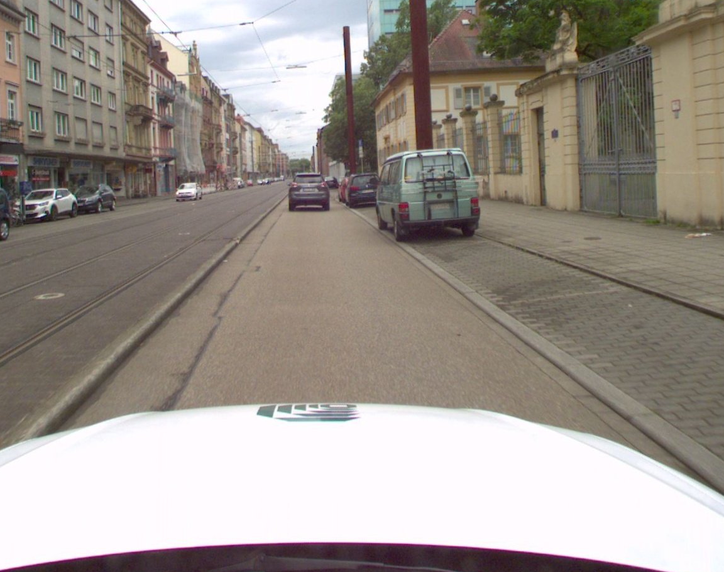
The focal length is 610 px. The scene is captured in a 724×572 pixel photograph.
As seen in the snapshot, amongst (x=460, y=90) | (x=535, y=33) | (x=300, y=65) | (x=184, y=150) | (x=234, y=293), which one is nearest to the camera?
(x=234, y=293)

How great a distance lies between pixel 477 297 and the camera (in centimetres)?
784

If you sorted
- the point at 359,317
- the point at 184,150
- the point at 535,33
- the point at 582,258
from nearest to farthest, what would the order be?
the point at 359,317 → the point at 582,258 → the point at 535,33 → the point at 184,150

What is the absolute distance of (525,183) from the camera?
20.8m

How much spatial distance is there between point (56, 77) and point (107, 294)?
37.7 meters

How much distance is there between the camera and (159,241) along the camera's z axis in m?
14.1

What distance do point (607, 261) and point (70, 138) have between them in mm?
39692

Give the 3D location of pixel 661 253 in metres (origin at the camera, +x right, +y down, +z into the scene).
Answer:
(4.35, -0.54, 9.56)

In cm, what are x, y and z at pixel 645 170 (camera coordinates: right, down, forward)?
(619, -259, 1400)

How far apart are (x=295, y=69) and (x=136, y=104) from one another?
20529 millimetres

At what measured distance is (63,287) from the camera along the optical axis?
26.4 feet

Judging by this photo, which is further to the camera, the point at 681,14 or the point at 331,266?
the point at 681,14

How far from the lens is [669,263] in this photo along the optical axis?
8.74 meters

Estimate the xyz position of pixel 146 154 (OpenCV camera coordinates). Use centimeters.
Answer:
(-2237, -1320, 5953)

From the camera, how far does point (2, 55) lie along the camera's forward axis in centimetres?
3000

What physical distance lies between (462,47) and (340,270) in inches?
1360

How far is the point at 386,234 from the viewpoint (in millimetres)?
15778

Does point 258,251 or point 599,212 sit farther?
point 599,212

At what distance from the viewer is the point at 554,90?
1749 cm

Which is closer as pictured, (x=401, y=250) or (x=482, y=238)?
(x=401, y=250)

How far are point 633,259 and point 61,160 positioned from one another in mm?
38532

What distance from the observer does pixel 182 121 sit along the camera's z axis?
7239cm

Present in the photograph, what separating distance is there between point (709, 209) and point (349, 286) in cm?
729
